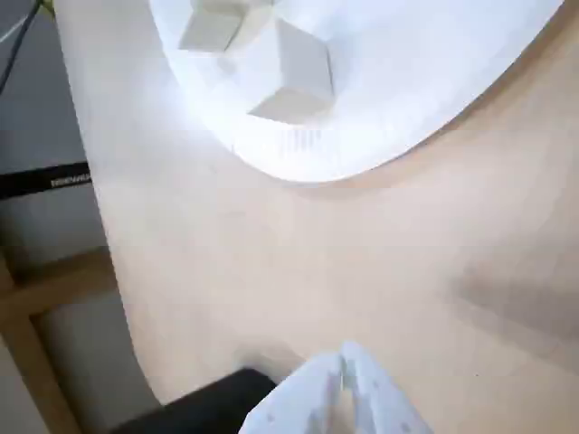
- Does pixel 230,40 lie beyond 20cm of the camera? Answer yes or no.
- no
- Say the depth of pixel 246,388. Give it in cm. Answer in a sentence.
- Pixel 246,388 sits 19.3cm from the camera.
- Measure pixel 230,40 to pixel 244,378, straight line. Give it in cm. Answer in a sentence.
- The distance separating pixel 230,40 and pixel 244,378 is roughly 18.8cm.
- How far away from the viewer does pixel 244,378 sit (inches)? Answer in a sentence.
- Looking through the camera, pixel 244,378 is about 7.9in away.
